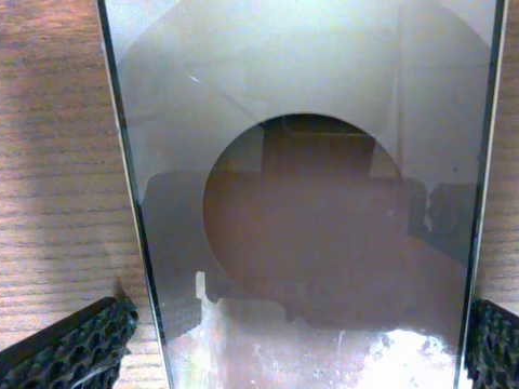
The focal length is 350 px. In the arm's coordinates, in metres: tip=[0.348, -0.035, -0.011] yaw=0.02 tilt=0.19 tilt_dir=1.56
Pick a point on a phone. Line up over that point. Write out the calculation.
Phone: pixel (306, 107)
Spot straight below the gripper: (294, 319)
Offset right in the image ≈ 0.002 m
Offset up in the image ≈ 0.056 m
Image right, in the arm's axes = (cos(yaw), sin(yaw)) = (cos(0.02), sin(0.02)) = (1.000, 0.020)
Image up, in the arm's axes = (-sin(yaw), cos(yaw)) = (-0.020, 1.000)
Move = offset right × image right + offset up × image up = 0.002 × (1.000, 0.020) + 0.056 × (-0.020, 1.000) = (0.001, 0.056) m
New position = tip + move = (0.348, -0.035) + (0.001, 0.056) = (0.349, 0.021) m
Distance to move = √(0.001² + 0.056²) = 0.056 m
Lined up to begin with (within 0.02 m)? 0.056 ≥ 0.02, so no
